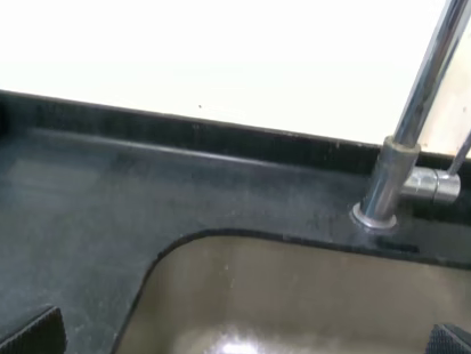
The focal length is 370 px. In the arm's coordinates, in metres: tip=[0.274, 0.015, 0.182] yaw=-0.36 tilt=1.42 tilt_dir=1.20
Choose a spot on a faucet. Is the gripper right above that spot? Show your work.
Faucet: pixel (408, 131)
Spot straight below the gripper: below the image
Offset right in the image ≈ 0.161 m
Offset up in the image ≈ 0.279 m
Image right, in the arm's axes = (cos(yaw), sin(yaw)) = (cos(-0.36), sin(-0.36)) = (0.936, -0.352)
Image up, in the arm's axes = (-sin(yaw), cos(yaw)) = (0.352, 0.936)
Move = offset right × image right + offset up × image up = 0.161 × (0.936, -0.352) + 0.279 × (0.352, 0.936) = (0.249, 0.204) m
Goal = tip + move = (0.274, 0.015) + (0.249, 0.204) = (0.523, 0.219) m
Length of the move = √(0.249² + 0.204²) = 0.322 m
Lined up (within 0.02 m)? 0.322 ≥ 0.02, so no
